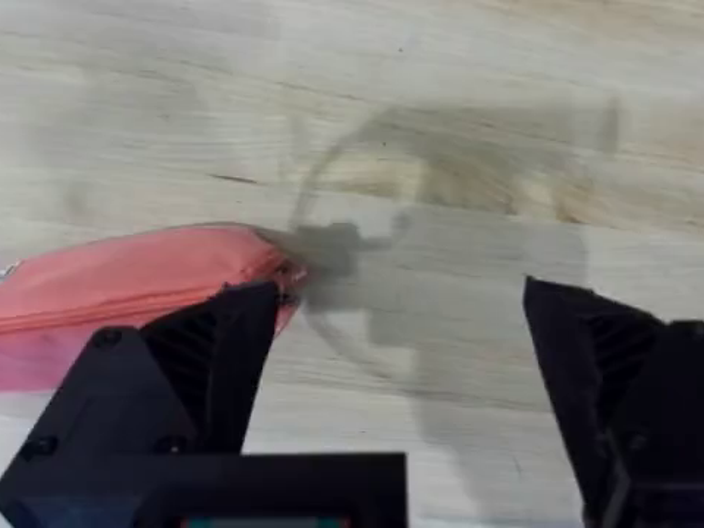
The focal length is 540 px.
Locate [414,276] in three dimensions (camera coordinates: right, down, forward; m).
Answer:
(0.043, 0.009, 0.365)

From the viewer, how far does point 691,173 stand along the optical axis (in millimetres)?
346

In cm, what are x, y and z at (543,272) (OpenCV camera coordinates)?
(13.2, 0.6, 36.0)

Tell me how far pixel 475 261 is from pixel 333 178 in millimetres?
112

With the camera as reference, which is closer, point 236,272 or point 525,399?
point 236,272

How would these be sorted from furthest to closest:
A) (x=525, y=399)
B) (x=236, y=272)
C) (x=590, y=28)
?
1. (x=525, y=399)
2. (x=590, y=28)
3. (x=236, y=272)

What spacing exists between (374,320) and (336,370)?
44 millimetres

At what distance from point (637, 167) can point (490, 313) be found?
0.140 metres

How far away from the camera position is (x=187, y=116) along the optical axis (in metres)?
0.358

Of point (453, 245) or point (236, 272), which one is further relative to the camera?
point (453, 245)

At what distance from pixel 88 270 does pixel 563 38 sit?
324 mm

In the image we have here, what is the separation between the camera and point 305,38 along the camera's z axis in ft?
1.139

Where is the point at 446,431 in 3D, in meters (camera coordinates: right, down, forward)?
(0.067, 0.120, 0.379)

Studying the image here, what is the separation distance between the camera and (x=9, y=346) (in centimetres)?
29.7

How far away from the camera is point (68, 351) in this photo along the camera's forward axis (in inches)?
11.84

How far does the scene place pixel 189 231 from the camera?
1.135 ft

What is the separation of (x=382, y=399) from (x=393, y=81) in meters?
0.217

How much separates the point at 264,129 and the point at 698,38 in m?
0.294

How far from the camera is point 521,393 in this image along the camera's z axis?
0.373m

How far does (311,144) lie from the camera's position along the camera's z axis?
14.02 inches

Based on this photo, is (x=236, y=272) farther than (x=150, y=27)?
No

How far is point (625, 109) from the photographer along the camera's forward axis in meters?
0.343

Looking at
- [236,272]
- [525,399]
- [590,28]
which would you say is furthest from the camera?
[525,399]
